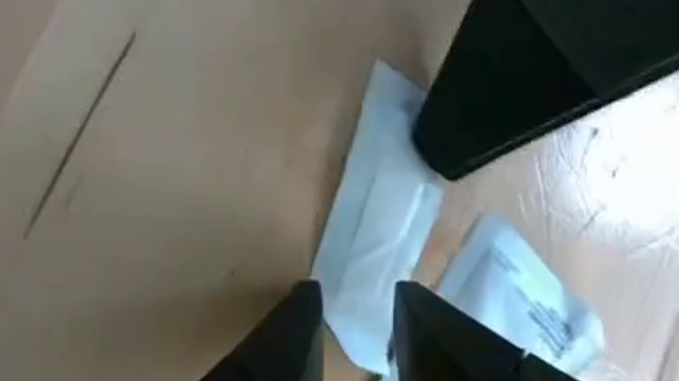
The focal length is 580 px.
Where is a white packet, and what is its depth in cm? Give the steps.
Position in the image: (387, 200)
Edge pixels: (342, 347), (421, 91)
Apparent size = sqrt((421 - 342)^2 + (347 - 91)^2) = 268 px
Actual size: about 5.4 cm
Distance from the camera = focal length * actual size / apparent size = 580 * 5.4 / 268 = 11.7 cm
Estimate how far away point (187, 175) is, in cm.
9.6
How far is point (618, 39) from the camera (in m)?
0.09
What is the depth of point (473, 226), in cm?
12.7
